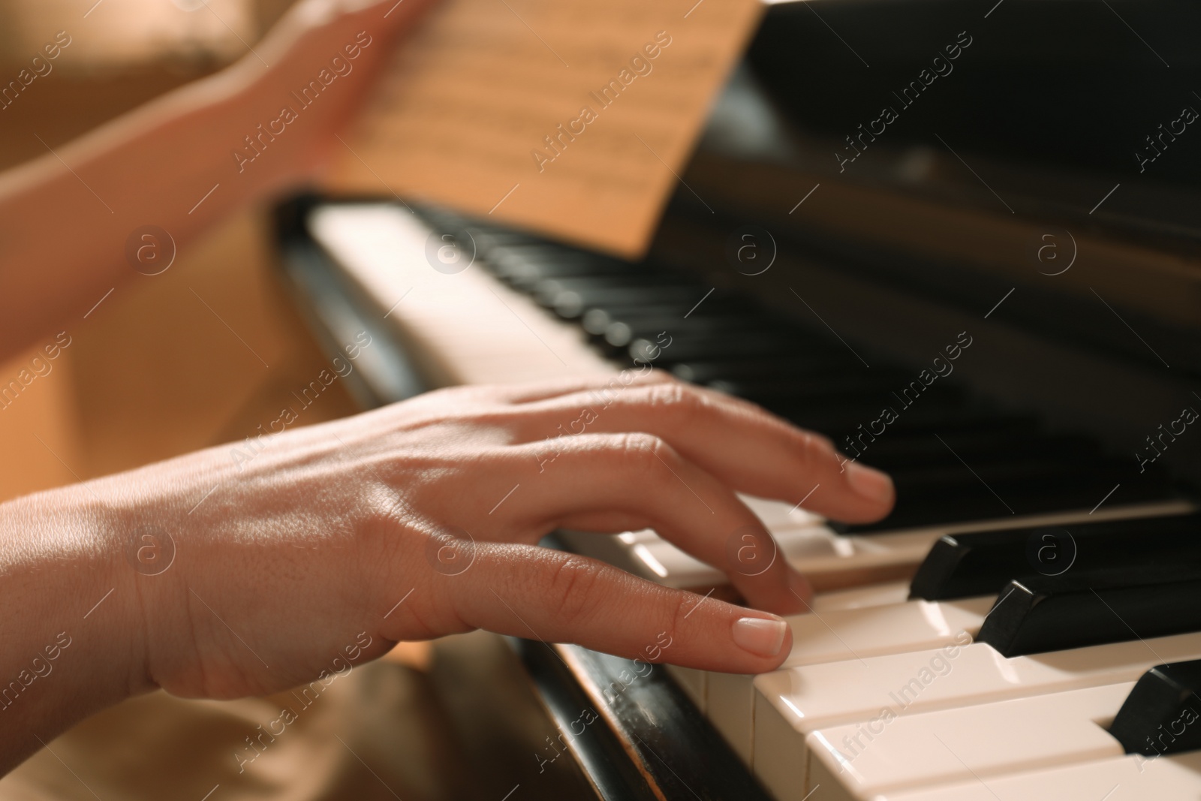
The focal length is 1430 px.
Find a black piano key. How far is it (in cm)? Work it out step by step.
Pixel: (1006, 504)
Edge pixels: (834, 522), (1168, 486)
Span in pixels = √((1168 − 834)² + (522 − 486)²) = 336 px
Real span ≈ 8.5 cm
Depth = focal length × real span ÷ span in pixels = 1430 × 8.5 ÷ 336 = 36.2 cm
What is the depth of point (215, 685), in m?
0.35
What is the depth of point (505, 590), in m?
0.32
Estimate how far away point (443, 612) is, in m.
0.32
